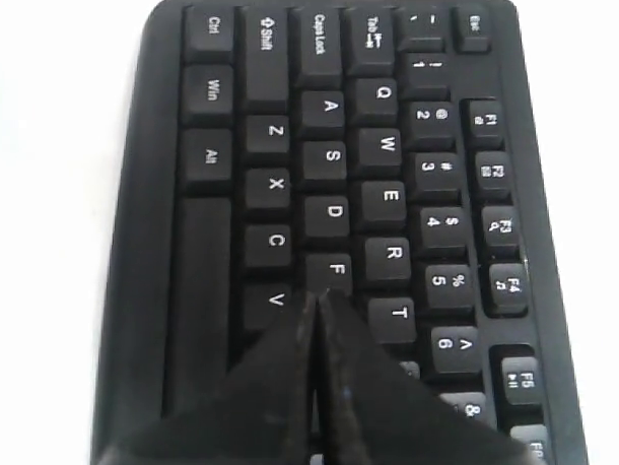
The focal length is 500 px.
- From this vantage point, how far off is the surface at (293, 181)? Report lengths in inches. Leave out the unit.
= 6.5
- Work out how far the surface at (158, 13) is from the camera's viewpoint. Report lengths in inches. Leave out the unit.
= 7.0
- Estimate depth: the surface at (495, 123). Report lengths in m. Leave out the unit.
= 0.173
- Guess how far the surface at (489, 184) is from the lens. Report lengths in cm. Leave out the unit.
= 16.7
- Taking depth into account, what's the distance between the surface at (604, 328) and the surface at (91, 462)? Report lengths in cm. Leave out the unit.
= 17.2
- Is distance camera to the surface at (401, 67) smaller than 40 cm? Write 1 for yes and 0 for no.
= 1
